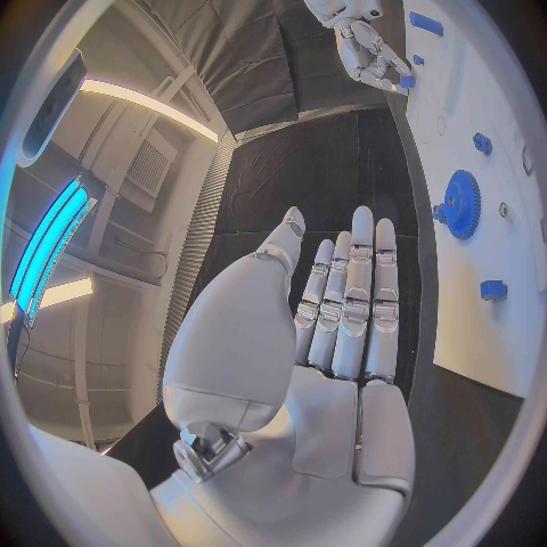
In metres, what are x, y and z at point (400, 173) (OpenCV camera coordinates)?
(0.670, -0.440, 0.595)

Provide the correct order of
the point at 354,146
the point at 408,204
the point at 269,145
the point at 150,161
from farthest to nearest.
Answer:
the point at 150,161, the point at 269,145, the point at 354,146, the point at 408,204

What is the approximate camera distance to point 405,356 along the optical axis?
0.479 m

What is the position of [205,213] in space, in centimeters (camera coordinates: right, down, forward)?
(-65.5, -47.2, 131.9)

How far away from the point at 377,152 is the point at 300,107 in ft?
2.321

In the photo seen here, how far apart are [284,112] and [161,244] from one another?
169.5 cm

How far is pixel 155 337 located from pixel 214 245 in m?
1.087

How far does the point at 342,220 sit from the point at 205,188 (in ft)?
4.577

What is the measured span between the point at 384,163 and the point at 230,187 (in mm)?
1143

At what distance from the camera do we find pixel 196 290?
114.0cm

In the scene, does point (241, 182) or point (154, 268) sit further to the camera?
point (154, 268)

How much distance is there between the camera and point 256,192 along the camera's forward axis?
3.399 feet

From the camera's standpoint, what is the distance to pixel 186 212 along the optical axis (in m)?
1.507

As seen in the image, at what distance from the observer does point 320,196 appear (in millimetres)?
799

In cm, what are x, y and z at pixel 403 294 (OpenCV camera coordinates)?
(55.3, 6.3, 52.7)

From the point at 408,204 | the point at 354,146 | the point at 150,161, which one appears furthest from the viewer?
the point at 150,161

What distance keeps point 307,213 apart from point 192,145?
2112 millimetres

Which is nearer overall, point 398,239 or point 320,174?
point 398,239

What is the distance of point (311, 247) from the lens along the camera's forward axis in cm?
76.9

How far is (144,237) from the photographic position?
4.902 feet

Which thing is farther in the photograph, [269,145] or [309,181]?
[269,145]

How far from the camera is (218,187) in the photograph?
130.8 centimetres

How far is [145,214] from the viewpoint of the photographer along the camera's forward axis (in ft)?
4.866
